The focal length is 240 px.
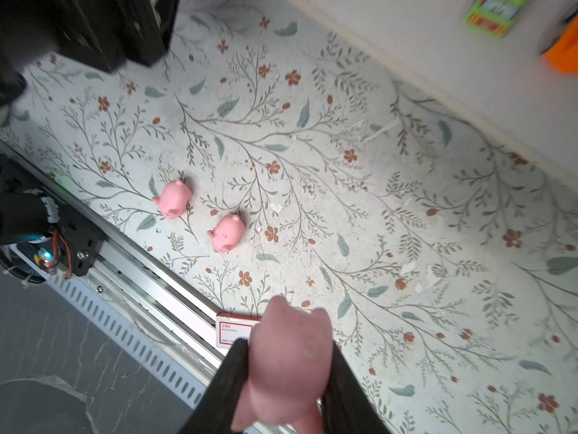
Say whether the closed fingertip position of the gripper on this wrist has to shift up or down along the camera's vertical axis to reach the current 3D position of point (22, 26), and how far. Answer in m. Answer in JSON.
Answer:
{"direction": "up", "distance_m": 0.138}

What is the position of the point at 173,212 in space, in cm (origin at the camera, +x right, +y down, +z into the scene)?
(-14.0, -0.5, 29.0)

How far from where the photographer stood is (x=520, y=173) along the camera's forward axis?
0.800 ft

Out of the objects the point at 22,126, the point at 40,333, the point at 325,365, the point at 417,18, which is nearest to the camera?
the point at 325,365

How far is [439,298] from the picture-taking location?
0.268m

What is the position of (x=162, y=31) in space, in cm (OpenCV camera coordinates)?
(-8.1, -11.1, 15.2)

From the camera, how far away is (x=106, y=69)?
0.473 ft

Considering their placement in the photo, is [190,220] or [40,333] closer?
[190,220]

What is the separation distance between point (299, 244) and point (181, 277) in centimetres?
16.3

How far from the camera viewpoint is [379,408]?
0.290 m

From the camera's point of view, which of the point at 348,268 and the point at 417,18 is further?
the point at 348,268

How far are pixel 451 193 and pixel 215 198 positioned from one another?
0.871 feet

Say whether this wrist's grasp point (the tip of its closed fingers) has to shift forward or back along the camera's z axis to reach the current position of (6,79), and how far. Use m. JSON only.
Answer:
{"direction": "forward", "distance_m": 0.027}

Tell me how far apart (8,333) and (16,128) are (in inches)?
11.85

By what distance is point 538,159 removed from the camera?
0.188 metres

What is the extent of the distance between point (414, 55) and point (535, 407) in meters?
0.349

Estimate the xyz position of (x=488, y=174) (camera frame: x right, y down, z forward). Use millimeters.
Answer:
(202, -40, 249)

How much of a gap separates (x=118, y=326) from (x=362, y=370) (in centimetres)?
33.2

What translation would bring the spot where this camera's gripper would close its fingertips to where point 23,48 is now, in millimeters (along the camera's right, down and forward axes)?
(-135, -131, 27)

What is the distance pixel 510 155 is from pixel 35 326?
0.659 m

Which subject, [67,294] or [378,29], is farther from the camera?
[67,294]

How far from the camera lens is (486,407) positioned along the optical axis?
0.269m

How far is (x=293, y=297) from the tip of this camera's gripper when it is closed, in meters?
0.206

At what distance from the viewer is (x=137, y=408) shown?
13.67 inches

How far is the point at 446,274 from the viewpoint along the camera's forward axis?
26.4 centimetres

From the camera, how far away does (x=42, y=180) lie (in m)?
0.346

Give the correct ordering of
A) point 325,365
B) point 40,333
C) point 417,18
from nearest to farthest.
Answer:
point 325,365
point 417,18
point 40,333
